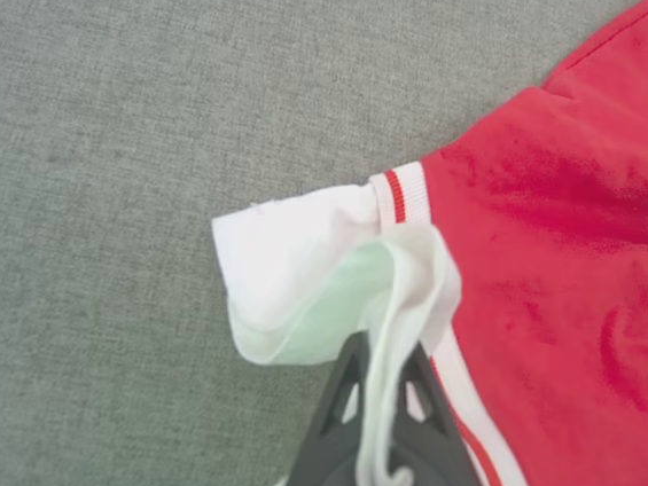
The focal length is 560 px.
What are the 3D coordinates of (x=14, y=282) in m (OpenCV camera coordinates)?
(-0.080, 0.011, 0.154)

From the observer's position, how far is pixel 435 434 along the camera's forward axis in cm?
7.2

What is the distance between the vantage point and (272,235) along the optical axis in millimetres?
152

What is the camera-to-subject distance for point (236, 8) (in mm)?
201

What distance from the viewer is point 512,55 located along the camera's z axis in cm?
22.0

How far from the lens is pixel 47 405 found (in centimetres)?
14.6

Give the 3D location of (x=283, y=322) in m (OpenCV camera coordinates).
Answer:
(-0.010, 0.020, 0.139)

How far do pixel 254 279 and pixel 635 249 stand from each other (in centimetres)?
12.2

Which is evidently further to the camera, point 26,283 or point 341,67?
point 341,67

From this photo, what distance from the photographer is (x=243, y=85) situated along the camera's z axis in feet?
0.62

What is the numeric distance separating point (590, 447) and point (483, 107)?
0.407 ft

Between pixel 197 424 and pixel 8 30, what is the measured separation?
0.13m

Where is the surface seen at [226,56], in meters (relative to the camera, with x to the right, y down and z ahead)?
(-0.031, -0.060, 0.192)

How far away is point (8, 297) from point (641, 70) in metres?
0.24

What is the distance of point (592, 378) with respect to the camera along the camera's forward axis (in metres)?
0.16

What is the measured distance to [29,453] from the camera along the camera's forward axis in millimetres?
141

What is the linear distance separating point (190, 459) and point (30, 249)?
0.07m

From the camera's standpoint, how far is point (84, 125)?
0.17 metres

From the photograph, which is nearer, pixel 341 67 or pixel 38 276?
pixel 38 276

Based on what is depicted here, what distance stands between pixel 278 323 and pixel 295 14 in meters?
0.12
